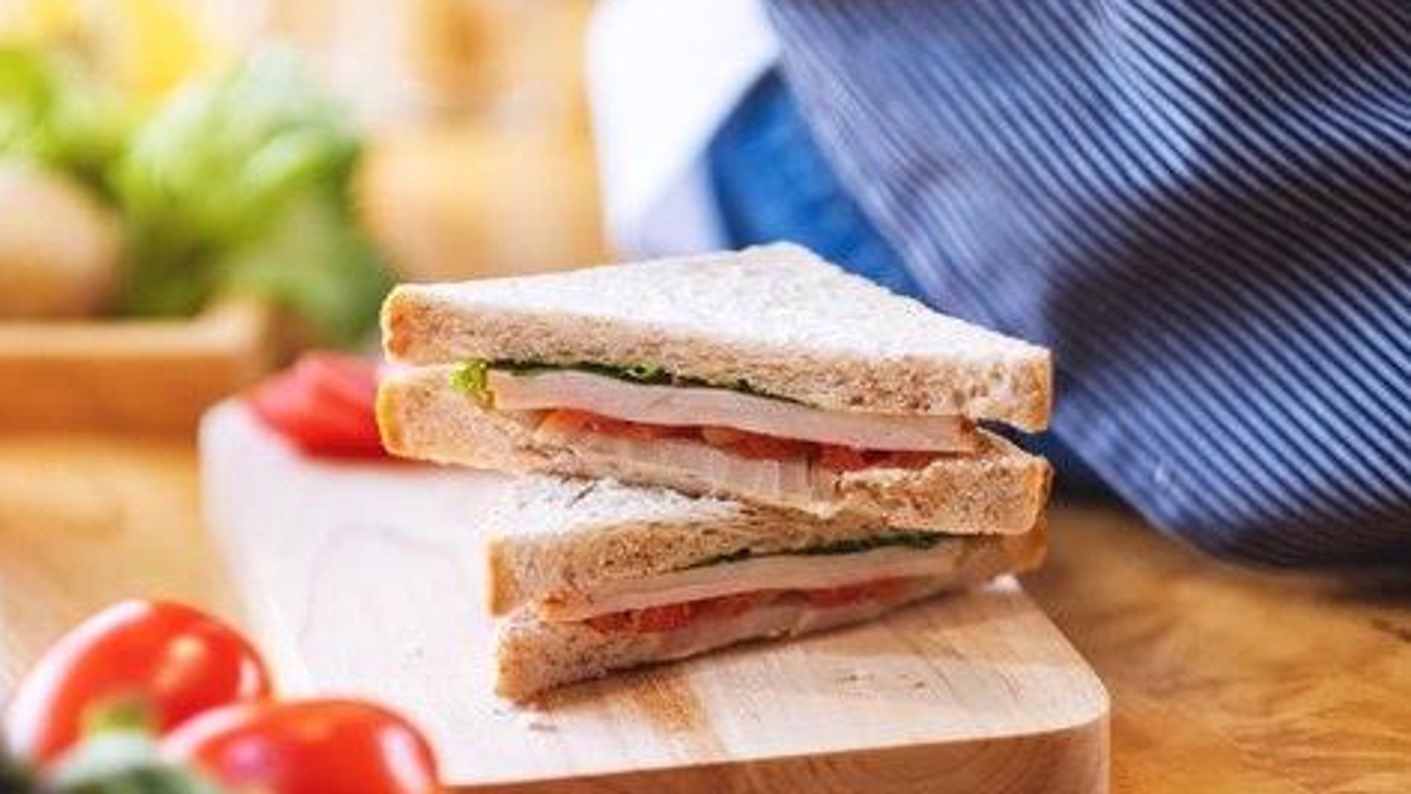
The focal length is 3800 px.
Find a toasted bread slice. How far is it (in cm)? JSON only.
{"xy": [735, 335], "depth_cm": 76.8}
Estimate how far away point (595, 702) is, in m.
0.754
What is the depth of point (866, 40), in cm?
86.4
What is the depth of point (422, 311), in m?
0.781
